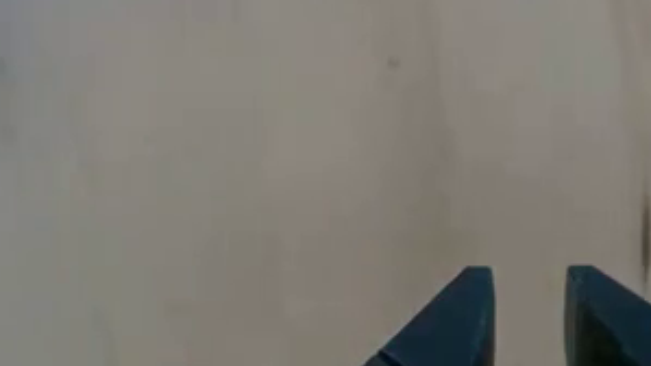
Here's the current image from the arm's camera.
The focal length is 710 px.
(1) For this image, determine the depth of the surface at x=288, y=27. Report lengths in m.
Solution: 0.187 m
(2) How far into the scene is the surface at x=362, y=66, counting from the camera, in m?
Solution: 0.184 m
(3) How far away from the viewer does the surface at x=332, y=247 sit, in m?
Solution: 0.187 m
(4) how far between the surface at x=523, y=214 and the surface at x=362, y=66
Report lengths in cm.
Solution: 5.7 cm
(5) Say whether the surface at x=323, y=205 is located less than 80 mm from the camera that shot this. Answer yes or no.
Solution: No
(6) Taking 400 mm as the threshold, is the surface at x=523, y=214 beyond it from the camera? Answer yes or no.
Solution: No
